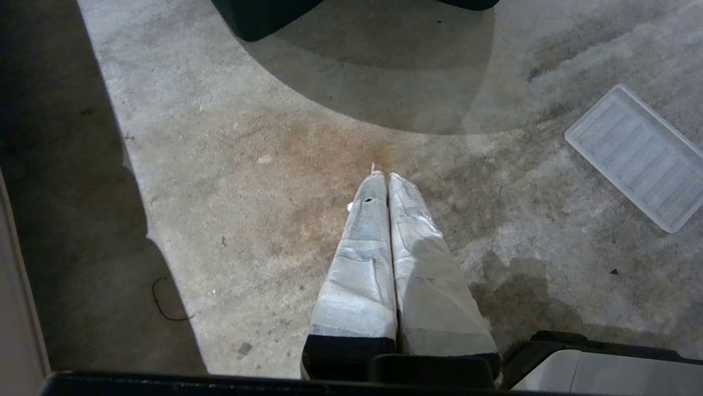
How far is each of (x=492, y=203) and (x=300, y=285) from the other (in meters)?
0.392

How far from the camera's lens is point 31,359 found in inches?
17.40

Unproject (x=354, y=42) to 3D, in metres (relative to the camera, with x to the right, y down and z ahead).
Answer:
(0.006, -0.345, 0.756)

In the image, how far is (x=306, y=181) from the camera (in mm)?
678

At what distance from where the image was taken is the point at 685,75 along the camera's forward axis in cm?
75.1

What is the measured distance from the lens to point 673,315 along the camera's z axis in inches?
24.77

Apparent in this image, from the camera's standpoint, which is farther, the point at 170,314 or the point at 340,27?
the point at 340,27

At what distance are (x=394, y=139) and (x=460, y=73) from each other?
8.21 inches

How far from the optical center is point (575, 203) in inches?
26.64

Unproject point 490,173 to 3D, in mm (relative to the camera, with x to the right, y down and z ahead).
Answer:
(271, -59, 688)

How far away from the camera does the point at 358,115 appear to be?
2.342 ft

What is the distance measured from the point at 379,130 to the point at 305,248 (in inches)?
10.78

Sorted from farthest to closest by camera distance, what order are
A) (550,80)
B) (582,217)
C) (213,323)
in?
(550,80)
(582,217)
(213,323)

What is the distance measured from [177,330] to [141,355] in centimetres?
7.0

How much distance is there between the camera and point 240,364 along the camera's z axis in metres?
0.598

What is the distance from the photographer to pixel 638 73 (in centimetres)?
75.0

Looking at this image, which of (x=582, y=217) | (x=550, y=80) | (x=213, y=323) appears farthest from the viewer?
(x=550, y=80)

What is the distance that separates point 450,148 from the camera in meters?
0.699

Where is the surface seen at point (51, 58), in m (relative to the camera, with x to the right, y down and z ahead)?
(-0.630, -0.306, 0.737)

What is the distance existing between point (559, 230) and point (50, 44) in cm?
110.3

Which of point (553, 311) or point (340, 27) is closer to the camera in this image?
point (553, 311)

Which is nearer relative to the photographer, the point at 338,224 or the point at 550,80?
the point at 338,224

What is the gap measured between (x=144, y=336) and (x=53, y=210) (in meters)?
0.298
